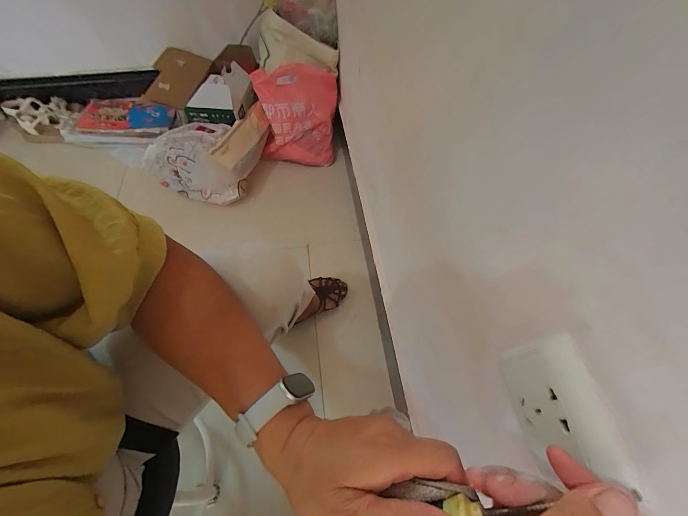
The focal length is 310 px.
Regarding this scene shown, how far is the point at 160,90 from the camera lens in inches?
35.45

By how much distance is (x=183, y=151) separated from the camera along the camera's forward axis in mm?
809

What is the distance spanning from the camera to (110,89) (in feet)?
3.261

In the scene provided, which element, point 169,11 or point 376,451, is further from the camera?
point 169,11

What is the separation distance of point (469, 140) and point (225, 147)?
616 millimetres

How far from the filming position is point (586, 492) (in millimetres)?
151

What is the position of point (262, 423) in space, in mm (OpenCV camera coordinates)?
(-57, 116, 217)

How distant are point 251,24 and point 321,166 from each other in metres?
0.478

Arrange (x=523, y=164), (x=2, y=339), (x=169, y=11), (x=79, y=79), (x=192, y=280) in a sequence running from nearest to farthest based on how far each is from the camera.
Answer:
1. (x=2, y=339)
2. (x=192, y=280)
3. (x=523, y=164)
4. (x=169, y=11)
5. (x=79, y=79)

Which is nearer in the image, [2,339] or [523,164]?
[2,339]

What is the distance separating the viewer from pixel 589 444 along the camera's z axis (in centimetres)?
16.8

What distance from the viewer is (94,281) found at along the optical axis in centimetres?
19.5

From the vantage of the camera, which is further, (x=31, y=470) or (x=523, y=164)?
(x=523, y=164)

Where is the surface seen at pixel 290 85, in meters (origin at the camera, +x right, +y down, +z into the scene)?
(-0.156, -0.503, 0.901)

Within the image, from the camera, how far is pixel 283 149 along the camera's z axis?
96.6 centimetres

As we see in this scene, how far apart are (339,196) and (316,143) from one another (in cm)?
19.0

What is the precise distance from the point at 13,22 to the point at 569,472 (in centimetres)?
136.2

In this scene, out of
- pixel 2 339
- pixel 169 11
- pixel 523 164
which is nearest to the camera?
pixel 2 339

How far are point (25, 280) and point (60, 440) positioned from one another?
106 mm

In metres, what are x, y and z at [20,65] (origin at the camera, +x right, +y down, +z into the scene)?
(-0.934, -0.556, 0.896)

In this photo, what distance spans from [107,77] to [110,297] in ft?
3.653

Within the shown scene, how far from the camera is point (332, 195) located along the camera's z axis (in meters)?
0.979

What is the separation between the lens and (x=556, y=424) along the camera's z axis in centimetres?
18.7
